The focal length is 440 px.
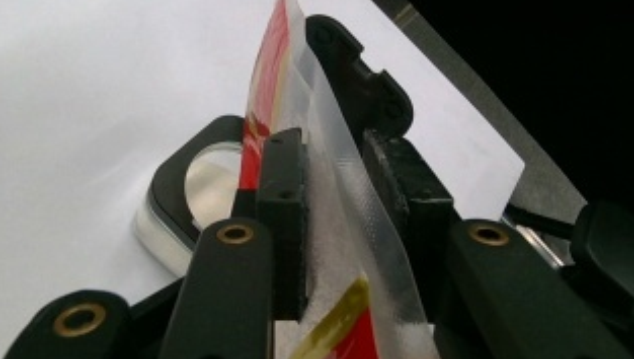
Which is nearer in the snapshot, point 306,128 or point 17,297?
point 306,128

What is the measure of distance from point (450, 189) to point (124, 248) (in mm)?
292

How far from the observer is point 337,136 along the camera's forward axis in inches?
3.93

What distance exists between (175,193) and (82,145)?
0.109 meters

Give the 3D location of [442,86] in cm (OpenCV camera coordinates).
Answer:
(13.1, -9.8, 46.6)

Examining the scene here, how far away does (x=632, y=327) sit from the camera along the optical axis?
6.9 cm

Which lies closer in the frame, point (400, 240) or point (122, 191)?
point (400, 240)

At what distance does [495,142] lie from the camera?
47.5 centimetres

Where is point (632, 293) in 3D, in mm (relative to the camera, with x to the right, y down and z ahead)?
(260, 93, 382)

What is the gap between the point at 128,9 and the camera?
32.3 cm

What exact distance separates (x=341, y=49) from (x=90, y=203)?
0.185m

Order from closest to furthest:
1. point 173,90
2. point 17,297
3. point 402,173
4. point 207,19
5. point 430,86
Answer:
point 402,173 < point 17,297 < point 173,90 < point 207,19 < point 430,86

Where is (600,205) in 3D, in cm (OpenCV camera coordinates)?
(25.4, 2.3, 41.1)

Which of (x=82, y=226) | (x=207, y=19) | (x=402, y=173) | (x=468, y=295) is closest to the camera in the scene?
(x=468, y=295)

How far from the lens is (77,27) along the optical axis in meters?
0.300

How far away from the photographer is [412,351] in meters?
0.074

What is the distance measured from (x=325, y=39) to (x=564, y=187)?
1455 mm

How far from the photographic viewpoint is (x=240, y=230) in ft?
0.253

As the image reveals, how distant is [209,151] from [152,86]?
0.114m

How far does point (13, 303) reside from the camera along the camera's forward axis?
23.5cm

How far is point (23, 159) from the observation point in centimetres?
25.8

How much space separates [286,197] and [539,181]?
1533 mm

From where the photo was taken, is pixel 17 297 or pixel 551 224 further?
pixel 551 224
